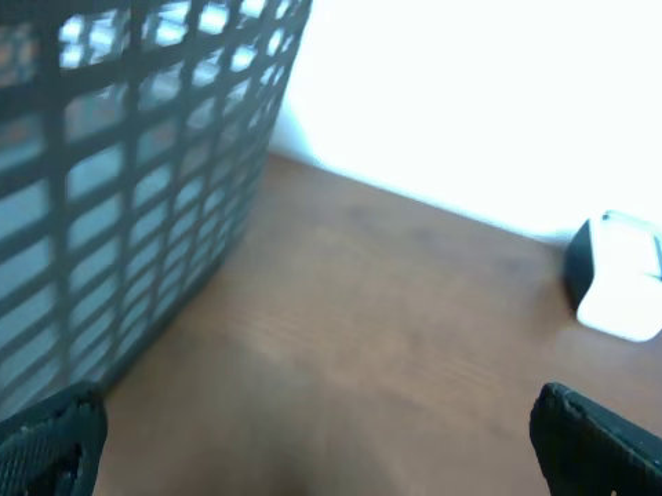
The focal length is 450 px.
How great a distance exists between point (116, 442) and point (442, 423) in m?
0.229

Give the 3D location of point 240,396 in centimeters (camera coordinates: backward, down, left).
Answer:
(-31.8, 10.6, 6.5)

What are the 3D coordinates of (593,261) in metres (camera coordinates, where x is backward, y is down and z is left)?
(-0.485, 0.014, -0.280)

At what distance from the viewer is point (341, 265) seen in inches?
18.37

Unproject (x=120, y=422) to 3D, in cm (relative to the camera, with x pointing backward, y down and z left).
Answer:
(-28.0, 11.2, 13.5)

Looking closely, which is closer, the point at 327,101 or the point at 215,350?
the point at 215,350

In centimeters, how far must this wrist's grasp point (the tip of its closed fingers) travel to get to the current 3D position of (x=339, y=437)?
23.9

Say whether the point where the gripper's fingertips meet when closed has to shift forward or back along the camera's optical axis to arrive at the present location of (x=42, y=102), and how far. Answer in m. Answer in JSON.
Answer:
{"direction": "forward", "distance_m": 0.026}

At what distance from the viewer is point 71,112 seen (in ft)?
0.437

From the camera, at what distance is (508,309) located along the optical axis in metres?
0.480

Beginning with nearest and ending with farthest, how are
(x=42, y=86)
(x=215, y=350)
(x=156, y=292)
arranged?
1. (x=42, y=86)
2. (x=156, y=292)
3. (x=215, y=350)

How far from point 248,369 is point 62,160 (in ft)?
0.763

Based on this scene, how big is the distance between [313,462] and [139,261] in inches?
6.82

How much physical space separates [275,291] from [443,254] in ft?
0.731

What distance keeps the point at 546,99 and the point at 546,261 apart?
7.87 inches

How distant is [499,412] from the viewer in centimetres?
36.7

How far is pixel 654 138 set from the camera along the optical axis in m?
0.531

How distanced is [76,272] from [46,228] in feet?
0.112

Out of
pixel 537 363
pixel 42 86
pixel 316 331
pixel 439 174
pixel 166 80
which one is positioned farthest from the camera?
pixel 439 174

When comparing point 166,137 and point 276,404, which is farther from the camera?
point 276,404

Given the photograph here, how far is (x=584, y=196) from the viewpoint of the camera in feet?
1.919

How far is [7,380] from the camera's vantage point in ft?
0.548

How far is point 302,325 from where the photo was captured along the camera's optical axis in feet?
1.266

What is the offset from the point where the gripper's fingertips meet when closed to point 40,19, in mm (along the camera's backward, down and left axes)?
(-13, -91, 68)

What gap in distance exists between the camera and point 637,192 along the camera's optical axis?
56.8cm

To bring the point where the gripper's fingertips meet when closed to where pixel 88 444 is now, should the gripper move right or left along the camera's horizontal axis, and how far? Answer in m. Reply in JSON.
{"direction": "left", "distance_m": 0.047}

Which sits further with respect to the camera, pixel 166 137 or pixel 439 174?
pixel 439 174
